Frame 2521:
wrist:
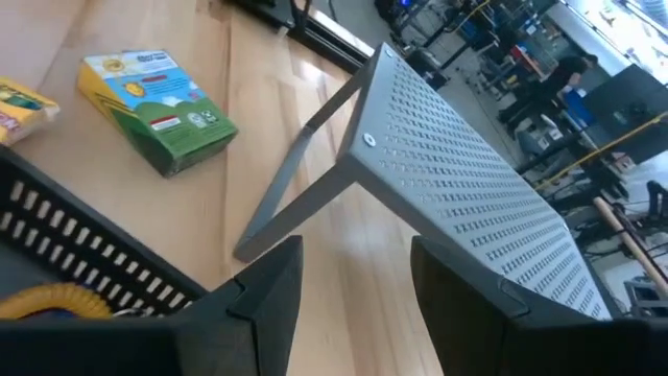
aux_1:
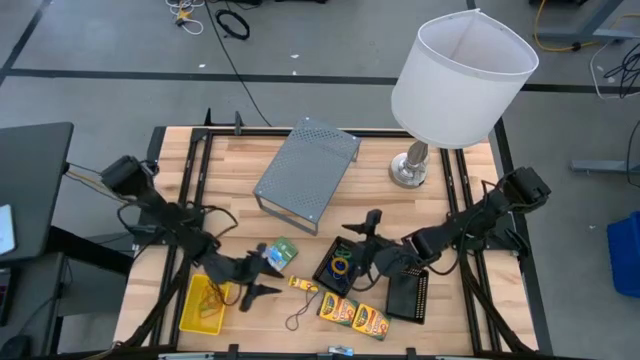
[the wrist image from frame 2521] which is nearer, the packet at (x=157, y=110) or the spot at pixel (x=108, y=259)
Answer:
spot at pixel (x=108, y=259)
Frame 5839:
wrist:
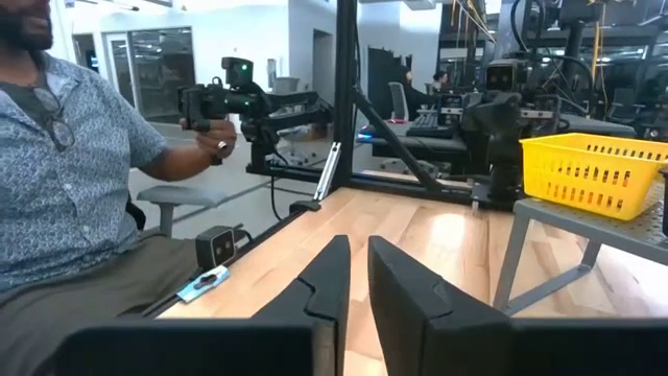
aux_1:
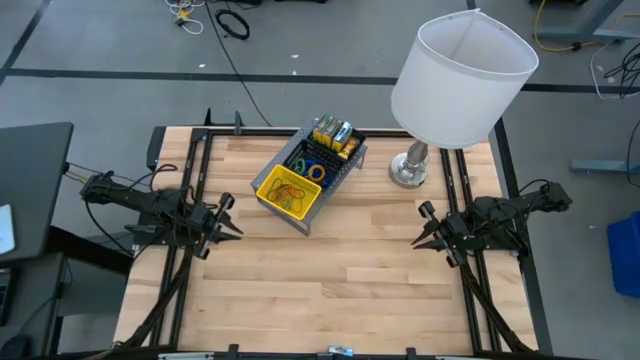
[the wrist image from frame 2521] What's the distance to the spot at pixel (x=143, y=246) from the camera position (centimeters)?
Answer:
16.7
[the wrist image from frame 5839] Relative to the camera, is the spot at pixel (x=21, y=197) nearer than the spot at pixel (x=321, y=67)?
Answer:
Yes
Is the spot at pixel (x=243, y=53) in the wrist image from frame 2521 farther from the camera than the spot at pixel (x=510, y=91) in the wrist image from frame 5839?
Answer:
No
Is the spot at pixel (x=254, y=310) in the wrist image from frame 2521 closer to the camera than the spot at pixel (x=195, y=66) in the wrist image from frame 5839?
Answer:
Yes
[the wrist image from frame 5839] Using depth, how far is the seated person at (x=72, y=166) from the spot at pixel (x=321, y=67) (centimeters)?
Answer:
401.9
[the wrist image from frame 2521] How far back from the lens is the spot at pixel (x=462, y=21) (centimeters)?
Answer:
352.0
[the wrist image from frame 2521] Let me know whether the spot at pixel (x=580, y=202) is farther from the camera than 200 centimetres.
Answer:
Yes
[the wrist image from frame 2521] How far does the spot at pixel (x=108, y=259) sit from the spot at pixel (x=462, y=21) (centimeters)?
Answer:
408.3
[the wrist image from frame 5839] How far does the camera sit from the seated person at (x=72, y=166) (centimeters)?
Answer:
54.1
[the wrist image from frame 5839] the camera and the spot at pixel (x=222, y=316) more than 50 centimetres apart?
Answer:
No
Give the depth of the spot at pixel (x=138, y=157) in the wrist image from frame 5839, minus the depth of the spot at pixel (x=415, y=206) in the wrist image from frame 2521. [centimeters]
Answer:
52.2
